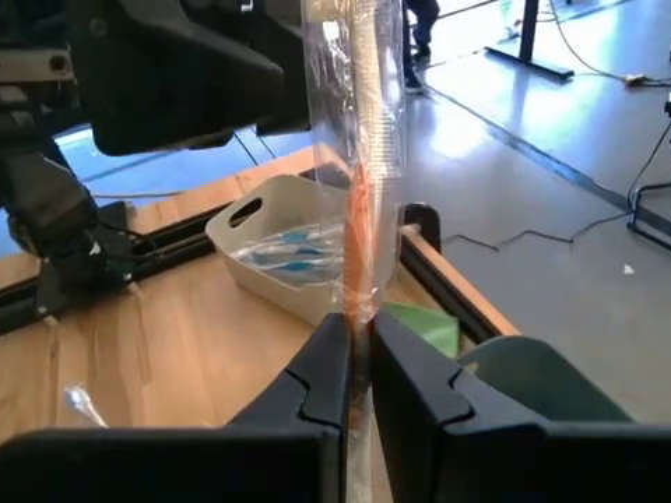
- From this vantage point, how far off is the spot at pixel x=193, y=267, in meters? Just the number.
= 0.591
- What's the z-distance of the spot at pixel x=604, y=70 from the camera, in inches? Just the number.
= 106.5
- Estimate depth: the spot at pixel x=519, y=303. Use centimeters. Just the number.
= 152.0
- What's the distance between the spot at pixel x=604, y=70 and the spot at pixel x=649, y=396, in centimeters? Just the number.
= 220.8
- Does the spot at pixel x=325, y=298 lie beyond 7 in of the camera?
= yep
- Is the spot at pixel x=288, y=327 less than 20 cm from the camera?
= nope
